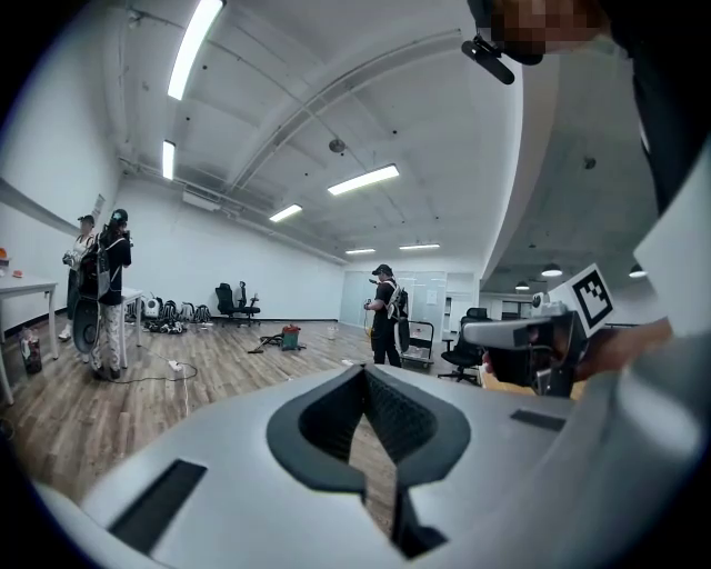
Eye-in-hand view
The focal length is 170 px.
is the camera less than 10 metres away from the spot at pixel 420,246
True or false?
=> True.
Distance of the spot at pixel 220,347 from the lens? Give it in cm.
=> 220.6
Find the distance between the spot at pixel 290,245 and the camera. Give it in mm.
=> 5483
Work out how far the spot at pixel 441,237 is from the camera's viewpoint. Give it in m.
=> 5.360
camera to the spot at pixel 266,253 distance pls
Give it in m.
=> 4.798
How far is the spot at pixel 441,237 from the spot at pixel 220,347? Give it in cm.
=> 658.6
